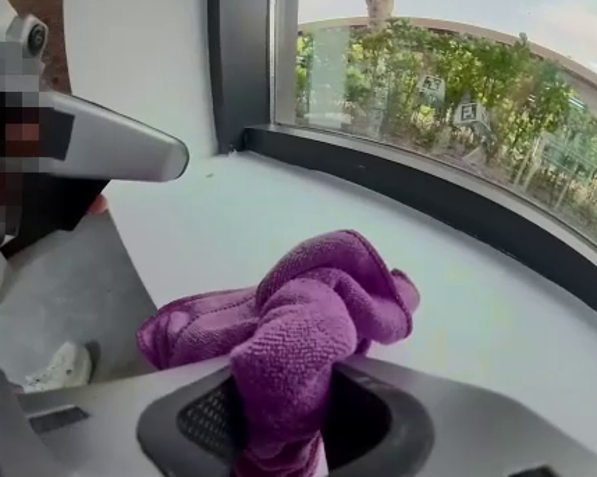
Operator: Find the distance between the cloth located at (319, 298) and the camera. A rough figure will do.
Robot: About 4 in.
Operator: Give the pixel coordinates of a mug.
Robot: This image doesn't seem to have a mug in it.
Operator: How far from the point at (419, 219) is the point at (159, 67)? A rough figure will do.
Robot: About 18 in, straight-line.
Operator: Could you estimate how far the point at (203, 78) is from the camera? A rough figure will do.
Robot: The depth is 13 in.
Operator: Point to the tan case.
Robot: This image doesn't seem to have a tan case in it.
